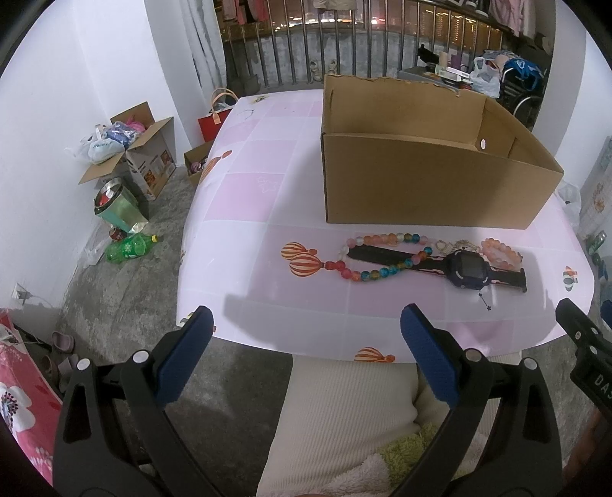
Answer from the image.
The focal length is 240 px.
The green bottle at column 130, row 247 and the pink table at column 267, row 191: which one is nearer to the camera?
the pink table
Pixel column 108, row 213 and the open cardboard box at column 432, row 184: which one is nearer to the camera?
the open cardboard box at column 432, row 184
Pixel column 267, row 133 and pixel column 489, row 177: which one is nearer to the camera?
pixel column 489, row 177
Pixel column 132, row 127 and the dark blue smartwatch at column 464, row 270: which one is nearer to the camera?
the dark blue smartwatch at column 464, row 270
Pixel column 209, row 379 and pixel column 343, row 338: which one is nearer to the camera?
pixel column 343, row 338
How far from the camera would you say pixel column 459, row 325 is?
approximately 18.7 cm
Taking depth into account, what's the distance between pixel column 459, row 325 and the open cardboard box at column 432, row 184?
approximately 14.2 cm
